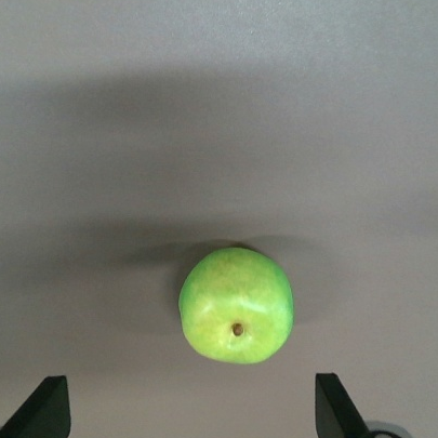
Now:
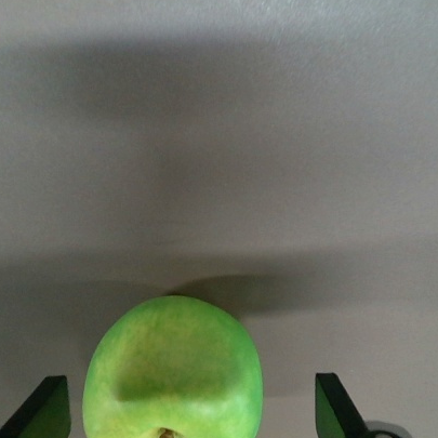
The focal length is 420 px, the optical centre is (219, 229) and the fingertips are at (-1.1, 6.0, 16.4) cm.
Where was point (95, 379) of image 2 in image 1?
[192, 293]
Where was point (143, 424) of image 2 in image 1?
[226, 315]
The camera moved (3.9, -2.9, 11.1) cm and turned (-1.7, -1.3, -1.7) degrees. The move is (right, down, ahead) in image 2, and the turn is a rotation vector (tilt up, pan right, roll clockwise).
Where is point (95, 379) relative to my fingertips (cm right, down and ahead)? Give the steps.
Match in image 1: (192, 293)
Lens distortion: small
With the camera's turn undone = (192, 293) rotated by (1.7, 1.3, 1.7) degrees = (200, 280)
Parallax in x = 200 - 95 = 105 px
Pixels from centre = 200 - 219 = -19 px
Depth = (focal length * move right - pixels from centre * move ahead) / parallax = (420 * 3.9 - (-19) * 11.1) / 105 = (1638 - (-210.9)) / 105 = 1848.9 / 105 = 17.6 cm
Right of the camera = (x - centre x) * depth / focal length = (95 - 219) * 17.6 / 420 = -5.2 cm
Down from the camera = (y - centre y) * depth / focal length = (379 - 229) * 17.6 / 420 = 6.3 cm
From the fingertips = (right, down, depth) - fingertips = (-5.2, 6.3, 17.6) - (-1.1, 6.0, 16.4) = (-4.1, 0.3, 1.2) cm
Would closing now pinch that exact spot? maybe
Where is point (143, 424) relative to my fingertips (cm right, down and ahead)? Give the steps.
Match in image 1: (226, 315)
Lens distortion: small
With the camera's turn undone = (226, 315) rotated by (1.7, 1.3, 1.7) degrees = (233, 302)
Parallax in y = 302 - 424 = -122 px
Pixels from centre = 302 - 229 = 73 px
Depth = (focal length * move down - pixels from centre * move ahead) / parallax = (420 * (-2.9) - 73 * 11.1) / (-122) = (-1218 - 810.3) / (-122) = -2028.3 / (-122) = 16.6 cm
Right of the camera = (x - centre x) * depth / focal length = (143 - 219) * 16.6 / 420 = -3.0 cm
Down from the camera = (y - centre y) * depth / focal length = (424 - 229) * 16.6 / 420 = 7.7 cm
From the fingertips = (right, down, depth) - fingertips = (-3.0, 7.7, 16.6) - (-1.1, 6.0, 16.4) = (-1.9, 1.7, 0.2) cm
Would closing now pinch that exact spot? maybe
